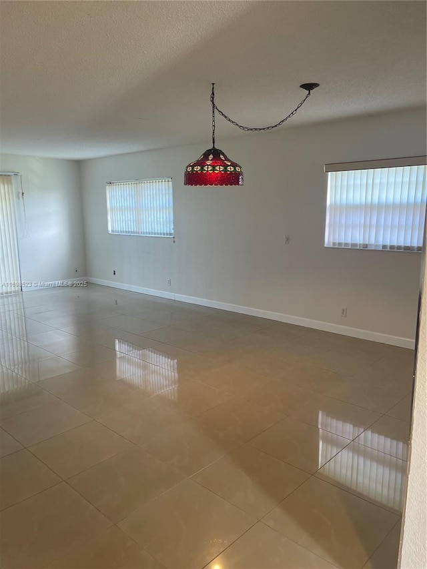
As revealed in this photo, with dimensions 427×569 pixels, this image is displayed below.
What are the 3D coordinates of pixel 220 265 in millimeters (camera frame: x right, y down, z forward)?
(110, -303, 6398)

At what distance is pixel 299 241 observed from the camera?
17.7 ft

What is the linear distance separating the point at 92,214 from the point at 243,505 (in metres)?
7.58

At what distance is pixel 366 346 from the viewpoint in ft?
15.4

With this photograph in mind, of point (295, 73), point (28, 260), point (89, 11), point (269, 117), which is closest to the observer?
point (89, 11)

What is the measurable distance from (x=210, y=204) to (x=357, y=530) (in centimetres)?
508

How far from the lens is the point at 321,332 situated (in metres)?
5.24

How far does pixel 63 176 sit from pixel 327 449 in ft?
25.3

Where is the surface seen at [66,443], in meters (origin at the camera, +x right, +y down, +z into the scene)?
(-1.02, 1.10, 2.82)

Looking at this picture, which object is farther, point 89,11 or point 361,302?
point 361,302

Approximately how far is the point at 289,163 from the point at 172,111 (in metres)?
1.81

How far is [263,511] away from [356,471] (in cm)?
72

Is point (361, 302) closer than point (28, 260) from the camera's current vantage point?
Yes

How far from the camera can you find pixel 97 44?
2504 mm

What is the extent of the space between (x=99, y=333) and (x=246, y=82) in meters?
3.54

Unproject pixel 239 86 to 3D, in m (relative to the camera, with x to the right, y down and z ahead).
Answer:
(0.21, -1.61, 3.32)

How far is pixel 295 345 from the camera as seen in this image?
4.75 meters

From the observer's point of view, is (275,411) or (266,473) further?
(275,411)

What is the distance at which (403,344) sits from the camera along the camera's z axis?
4.64 m

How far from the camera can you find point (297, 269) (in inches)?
215

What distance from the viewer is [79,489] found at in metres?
2.35

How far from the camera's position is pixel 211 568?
1.84m

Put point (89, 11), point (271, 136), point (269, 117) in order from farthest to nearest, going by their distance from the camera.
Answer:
point (271, 136)
point (269, 117)
point (89, 11)
